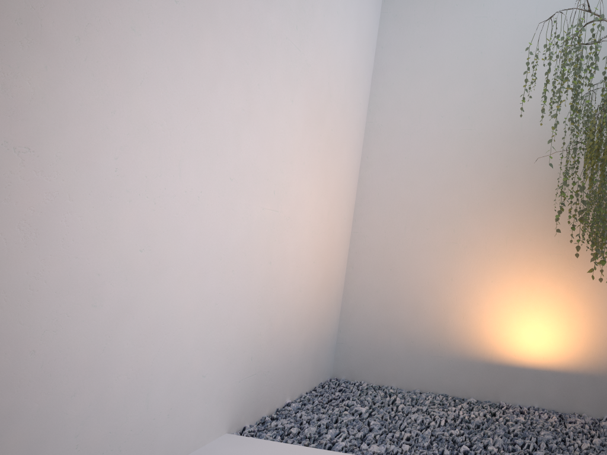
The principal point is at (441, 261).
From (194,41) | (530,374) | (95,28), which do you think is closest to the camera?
(95,28)

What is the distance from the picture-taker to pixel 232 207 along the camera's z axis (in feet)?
7.38

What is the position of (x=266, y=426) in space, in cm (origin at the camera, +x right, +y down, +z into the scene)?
(-95, 90, 272)

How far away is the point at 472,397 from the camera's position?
3.73 m

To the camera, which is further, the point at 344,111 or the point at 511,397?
the point at 511,397

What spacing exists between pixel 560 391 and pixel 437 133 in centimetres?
218

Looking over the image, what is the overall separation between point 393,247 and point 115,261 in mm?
2362

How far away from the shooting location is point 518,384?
3724mm

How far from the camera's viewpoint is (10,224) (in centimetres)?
127

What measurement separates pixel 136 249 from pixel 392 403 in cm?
214

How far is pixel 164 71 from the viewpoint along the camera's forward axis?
5.67 feet

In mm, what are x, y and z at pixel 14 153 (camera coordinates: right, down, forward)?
(-1088, -271, 1257)

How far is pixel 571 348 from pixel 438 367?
100 cm

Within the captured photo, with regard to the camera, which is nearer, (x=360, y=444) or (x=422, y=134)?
(x=360, y=444)

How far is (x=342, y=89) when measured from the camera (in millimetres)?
3364

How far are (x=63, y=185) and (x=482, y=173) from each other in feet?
9.19

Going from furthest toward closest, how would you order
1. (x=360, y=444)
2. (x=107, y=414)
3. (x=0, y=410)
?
(x=360, y=444), (x=107, y=414), (x=0, y=410)

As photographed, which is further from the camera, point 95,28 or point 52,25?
point 95,28

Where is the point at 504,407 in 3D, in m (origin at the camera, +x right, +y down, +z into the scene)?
(0.46, 1.06, 3.60)

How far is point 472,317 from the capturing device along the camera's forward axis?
379 centimetres

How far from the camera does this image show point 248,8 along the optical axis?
2171 mm

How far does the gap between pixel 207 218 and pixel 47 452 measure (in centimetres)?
97

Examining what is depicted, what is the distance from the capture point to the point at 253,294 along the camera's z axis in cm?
254
